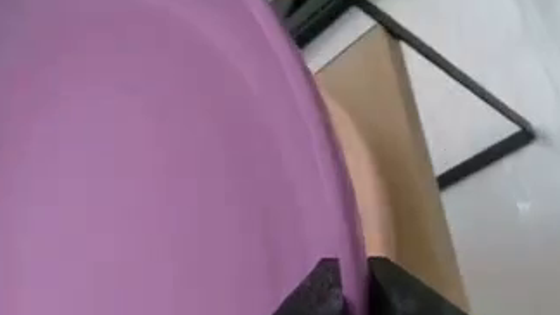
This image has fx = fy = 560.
Operator: Can you tell how far the point at column 241, row 282 is from the camera?
A. 8.3 cm
B. 12.7 cm
Robot: B. 12.7 cm
Operator: Could you estimate how far the purple plate near column 83, row 149 is from the camera?
A. 15.5 cm
B. 7.2 cm
Robot: A. 15.5 cm
Operator: Estimate how far the point at column 474, row 64 lies from the purple plate near column 83, row 149 in the physical scene.
A. 30.6 cm
B. 45.2 cm
Robot: A. 30.6 cm
Operator: How far back from the lens is the point at column 552, row 282?
A. 61.1 cm
B. 29.6 cm
Robot: B. 29.6 cm
